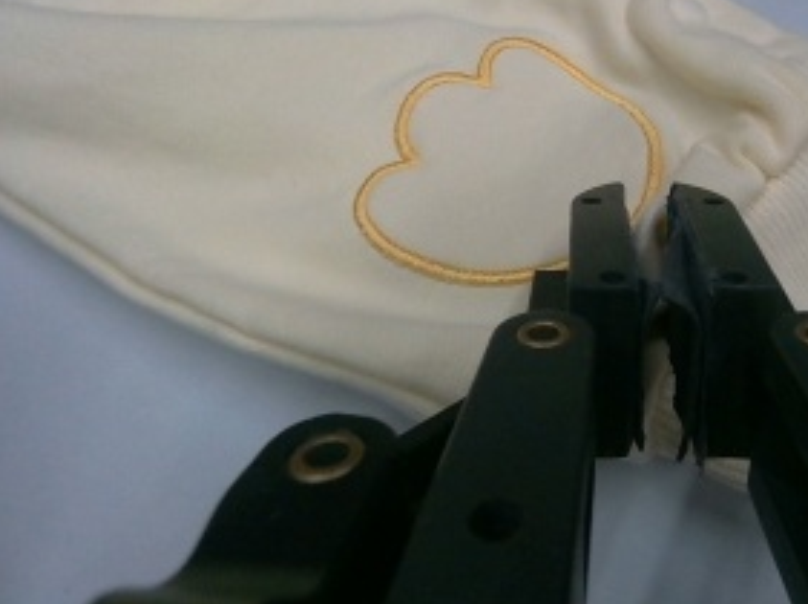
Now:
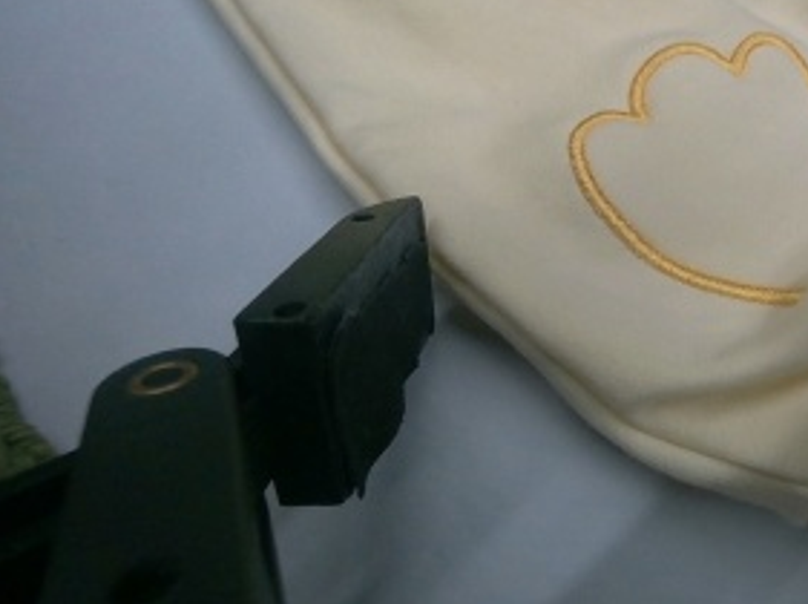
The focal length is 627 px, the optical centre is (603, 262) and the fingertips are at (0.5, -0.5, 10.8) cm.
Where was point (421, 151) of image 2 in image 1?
[222, 261]
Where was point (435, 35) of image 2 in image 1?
[198, 151]
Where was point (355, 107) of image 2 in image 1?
[147, 243]
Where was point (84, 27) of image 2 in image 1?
out of view
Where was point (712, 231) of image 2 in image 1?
[505, 231]
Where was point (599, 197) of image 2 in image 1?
[396, 249]
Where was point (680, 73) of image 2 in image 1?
[434, 106]
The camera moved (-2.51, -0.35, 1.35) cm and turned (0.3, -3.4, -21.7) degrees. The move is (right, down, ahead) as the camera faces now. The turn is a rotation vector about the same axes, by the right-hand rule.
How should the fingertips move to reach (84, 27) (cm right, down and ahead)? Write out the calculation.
Match in image 1: out of view, so can't triangulate
Depth ≈ 12.2 cm
Right of the camera = (x − centre x) × depth / focal length = (84 − 603) × 12.2 / 627 = -10.1 cm
Down from the camera = (y − centre y) × depth / focal length = (27 − 262) × 12.2 / 627 = -4.6 cm
Offset = (right, down, depth) − fingertips = (-10.1, -4.6, 12.2) − (0.5, -0.5, 10.8) = (-10.6, -4.1, 1.4) cm
Would the fingertips close on that exact spot? no
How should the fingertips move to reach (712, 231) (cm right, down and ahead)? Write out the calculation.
Match in image 1: (505, 231)
Lens distortion: small
Corrected for the turn = (505, 231) rotated by (-0.3, 3.4, 21.7) degrees = (560, 208)
Parallax in x = 560 − 712 = -152 px
Pixels from centre = 560 − 603 = -43 px
Depth = (focal length × move right − pixels from centre × move ahead) / parallax = (627 × (-2.51) − (-43) × 1.35) / (-152) = (-1573.77 − (-58.05)) / (-152) = -1515.72 / (-152) = 10.0 cm
Right of the camera = (x − centre x) × depth / focal length = (712 − 603) × 10.0 / 627 = 1.7 cm
Down from the camera = (y − centre y) × depth / focal length = (231 − 262) × 10.0 / 627 = -0.5 cm
Offset = (right, down, depth) − fingertips = (1.7, -0.5, 10.0) − (0.5, -0.5, 10.8) = (1.2, 0.0, -0.8) cm
Would the fingertips close on that exact spot? yes
